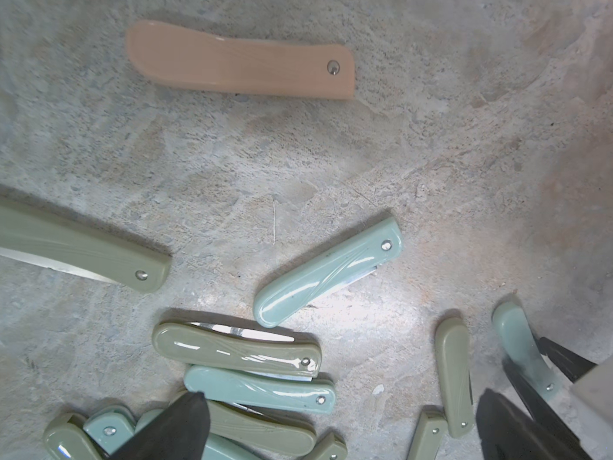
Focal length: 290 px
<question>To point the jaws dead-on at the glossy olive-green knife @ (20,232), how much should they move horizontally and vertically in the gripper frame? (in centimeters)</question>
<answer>left: 15.0, then up: 2.9</answer>
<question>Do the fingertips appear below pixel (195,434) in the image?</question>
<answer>no</answer>
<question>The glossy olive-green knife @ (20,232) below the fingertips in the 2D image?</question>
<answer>no</answer>
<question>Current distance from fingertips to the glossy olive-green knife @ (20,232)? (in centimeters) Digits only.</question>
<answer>16.4</answer>
